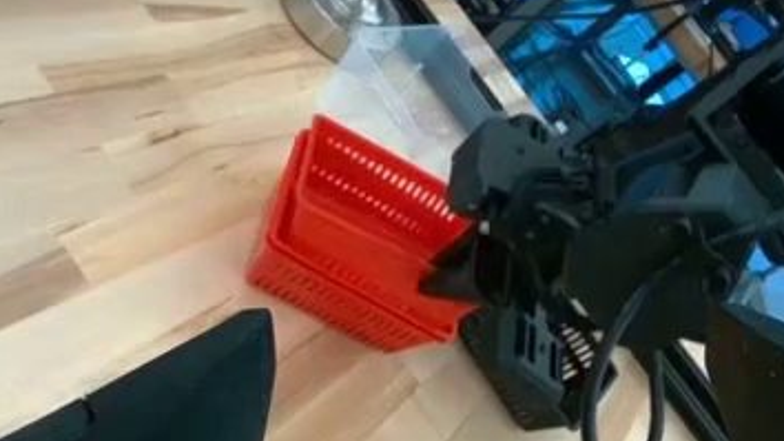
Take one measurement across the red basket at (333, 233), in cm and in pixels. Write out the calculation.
Real size ≈ 13.3 cm
Opposite edges: (332, 322), (413, 167)
Apparent size = sqrt((413 - 332)^2 + (322 - 167)^2) = 175 px
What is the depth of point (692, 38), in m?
1.955
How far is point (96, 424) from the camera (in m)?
0.069
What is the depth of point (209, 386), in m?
0.081
